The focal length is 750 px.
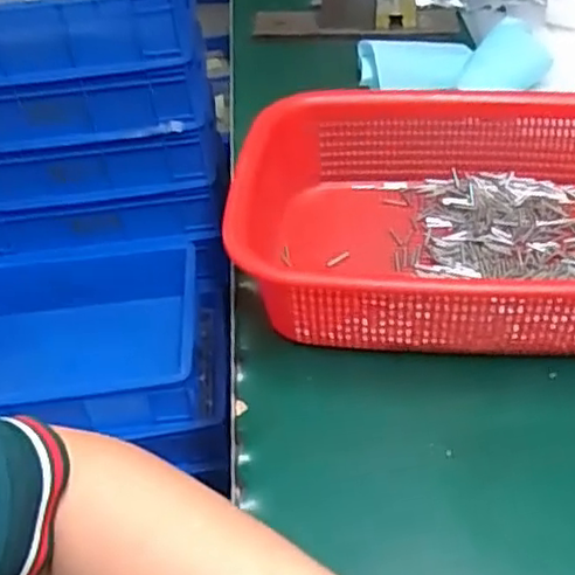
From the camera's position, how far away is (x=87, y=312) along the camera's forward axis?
126.6 centimetres

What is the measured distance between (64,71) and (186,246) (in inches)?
13.05

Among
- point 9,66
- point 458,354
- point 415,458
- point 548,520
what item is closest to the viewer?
point 548,520

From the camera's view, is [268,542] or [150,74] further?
[150,74]

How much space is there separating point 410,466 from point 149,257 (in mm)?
929

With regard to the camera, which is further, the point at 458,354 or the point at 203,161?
the point at 203,161

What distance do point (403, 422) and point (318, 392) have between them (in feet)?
0.169

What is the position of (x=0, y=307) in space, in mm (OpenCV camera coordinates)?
(-459, 32, 1249)

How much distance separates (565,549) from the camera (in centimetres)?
34.4

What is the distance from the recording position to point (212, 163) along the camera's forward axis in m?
1.185

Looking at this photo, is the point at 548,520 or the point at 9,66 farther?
the point at 9,66

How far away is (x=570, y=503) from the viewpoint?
0.362m

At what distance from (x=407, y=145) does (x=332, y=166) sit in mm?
58

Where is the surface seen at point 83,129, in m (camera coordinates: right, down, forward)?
(-0.298, -0.234, 1.127)

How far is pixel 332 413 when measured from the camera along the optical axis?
1.367ft

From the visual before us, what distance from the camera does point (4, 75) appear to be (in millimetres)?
1048

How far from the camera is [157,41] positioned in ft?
3.413

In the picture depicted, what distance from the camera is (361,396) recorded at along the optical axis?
16.64 inches

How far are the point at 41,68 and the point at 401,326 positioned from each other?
0.822m

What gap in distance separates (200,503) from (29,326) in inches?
39.78

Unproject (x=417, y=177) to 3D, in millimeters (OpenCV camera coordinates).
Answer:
(98, -83, 558)

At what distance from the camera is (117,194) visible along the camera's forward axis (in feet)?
3.920

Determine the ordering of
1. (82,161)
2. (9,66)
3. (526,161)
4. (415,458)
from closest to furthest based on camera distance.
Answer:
(415,458), (526,161), (9,66), (82,161)
